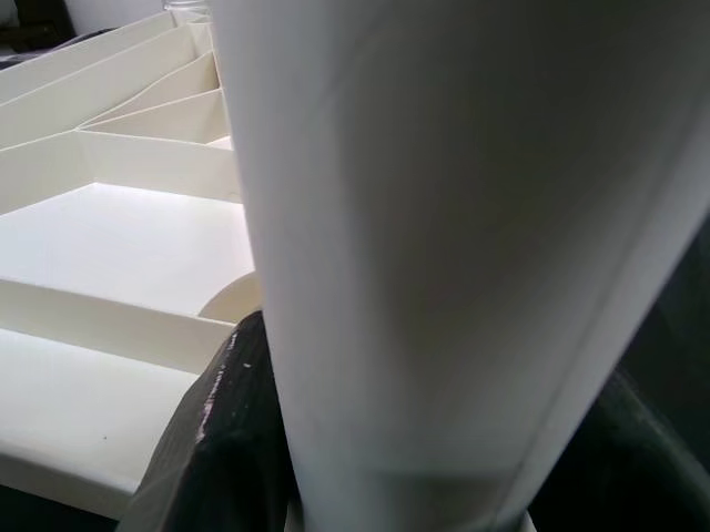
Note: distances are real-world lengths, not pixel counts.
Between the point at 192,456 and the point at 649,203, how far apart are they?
5.8cm

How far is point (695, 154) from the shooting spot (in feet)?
0.141

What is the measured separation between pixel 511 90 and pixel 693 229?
3.2cm

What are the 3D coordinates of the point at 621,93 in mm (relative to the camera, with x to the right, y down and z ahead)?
(24, -15, 39)

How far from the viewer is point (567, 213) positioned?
0.044 metres

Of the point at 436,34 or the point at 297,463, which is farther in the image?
the point at 297,463

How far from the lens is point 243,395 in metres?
0.058

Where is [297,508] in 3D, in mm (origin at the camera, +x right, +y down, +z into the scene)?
(-8, 36, 65)

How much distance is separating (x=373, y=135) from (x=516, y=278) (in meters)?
0.021

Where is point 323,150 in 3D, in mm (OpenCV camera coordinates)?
(-3, -12, 47)

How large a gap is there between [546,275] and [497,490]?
0.028 metres

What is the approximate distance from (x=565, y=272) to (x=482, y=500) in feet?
0.101

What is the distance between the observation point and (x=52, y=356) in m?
0.129

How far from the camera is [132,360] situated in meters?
0.129

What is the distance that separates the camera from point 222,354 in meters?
0.066

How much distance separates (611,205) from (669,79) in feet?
0.040

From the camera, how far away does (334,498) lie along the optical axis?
0.058 metres

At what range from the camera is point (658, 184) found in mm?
44

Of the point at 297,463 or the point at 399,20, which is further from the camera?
the point at 297,463

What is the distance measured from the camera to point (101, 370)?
0.412 feet
